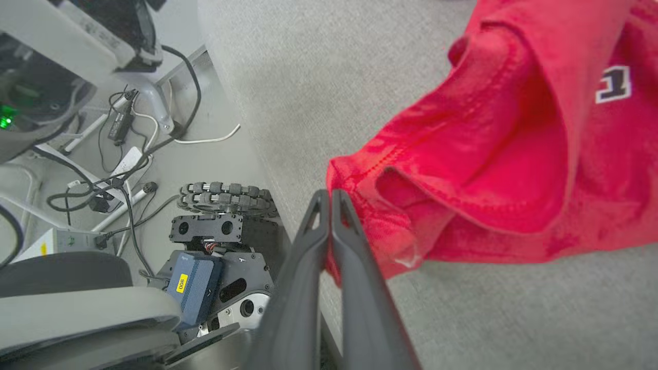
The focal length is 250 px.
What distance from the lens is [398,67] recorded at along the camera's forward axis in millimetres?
200

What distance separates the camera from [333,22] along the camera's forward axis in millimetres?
239

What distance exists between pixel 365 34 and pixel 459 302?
22.2 centimetres

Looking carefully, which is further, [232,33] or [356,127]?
[232,33]

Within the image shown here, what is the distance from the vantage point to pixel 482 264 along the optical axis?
0.488ft

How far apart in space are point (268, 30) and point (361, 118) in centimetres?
16.8

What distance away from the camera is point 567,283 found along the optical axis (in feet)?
0.425

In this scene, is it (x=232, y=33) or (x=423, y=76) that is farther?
(x=232, y=33)

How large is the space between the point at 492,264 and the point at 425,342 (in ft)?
0.206

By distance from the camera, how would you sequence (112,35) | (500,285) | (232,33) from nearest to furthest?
(112,35) < (500,285) < (232,33)

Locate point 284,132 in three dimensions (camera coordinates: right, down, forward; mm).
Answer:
(-42, -47, 238)

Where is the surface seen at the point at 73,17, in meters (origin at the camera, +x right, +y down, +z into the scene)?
(-0.111, -0.072, 0.101)

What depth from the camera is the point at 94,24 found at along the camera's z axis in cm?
11.0

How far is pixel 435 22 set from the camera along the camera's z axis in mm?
197

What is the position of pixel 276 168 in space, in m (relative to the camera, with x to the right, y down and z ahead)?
(-0.048, -0.013, 0.231)

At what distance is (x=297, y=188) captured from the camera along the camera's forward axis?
216mm

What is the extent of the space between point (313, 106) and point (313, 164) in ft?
0.180

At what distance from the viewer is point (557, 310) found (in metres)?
0.129

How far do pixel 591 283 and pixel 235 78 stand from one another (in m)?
0.343

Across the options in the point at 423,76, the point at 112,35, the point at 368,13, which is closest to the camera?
the point at 112,35

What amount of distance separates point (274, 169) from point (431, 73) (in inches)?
5.98

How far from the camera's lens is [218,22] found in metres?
0.334
